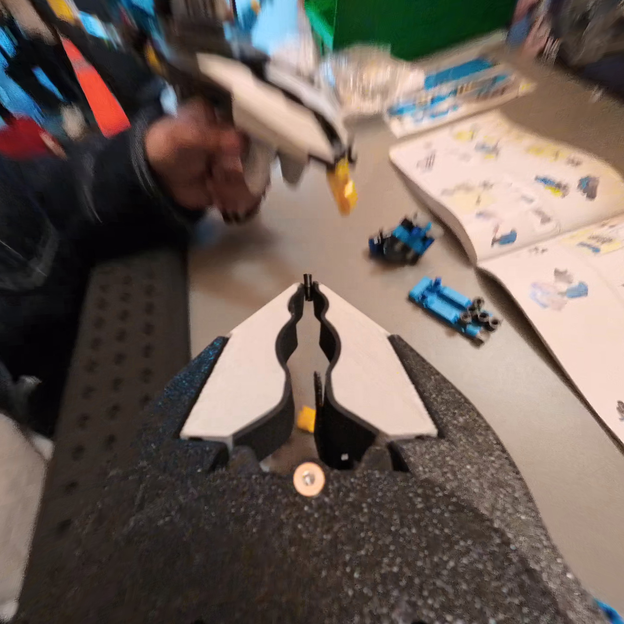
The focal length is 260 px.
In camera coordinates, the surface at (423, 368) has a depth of 82 millimeters.
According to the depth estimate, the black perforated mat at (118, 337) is 228 millimeters from the camera.
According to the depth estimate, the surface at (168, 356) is 218 millimeters from the camera.
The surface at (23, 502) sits 167 millimeters from the camera.
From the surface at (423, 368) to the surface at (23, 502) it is 257 millimeters.
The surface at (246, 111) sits 140 millimeters from the camera.
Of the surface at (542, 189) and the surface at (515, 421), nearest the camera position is the surface at (515, 421).
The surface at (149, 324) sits 233 millimeters from the camera.
